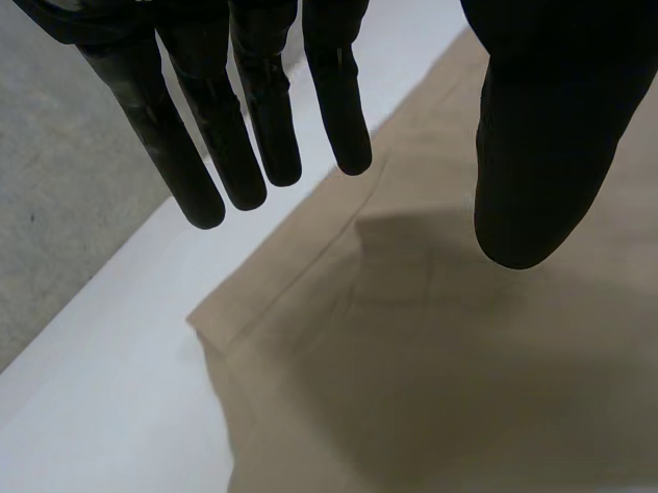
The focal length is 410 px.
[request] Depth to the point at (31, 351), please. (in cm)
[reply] 48.4 cm
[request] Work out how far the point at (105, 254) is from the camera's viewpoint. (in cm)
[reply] 54.9 cm
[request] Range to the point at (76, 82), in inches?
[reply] 19.8 in
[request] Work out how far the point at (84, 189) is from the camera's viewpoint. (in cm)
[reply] 52.5 cm
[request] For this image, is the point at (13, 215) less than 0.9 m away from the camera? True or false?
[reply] True
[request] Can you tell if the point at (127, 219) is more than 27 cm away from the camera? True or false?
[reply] True
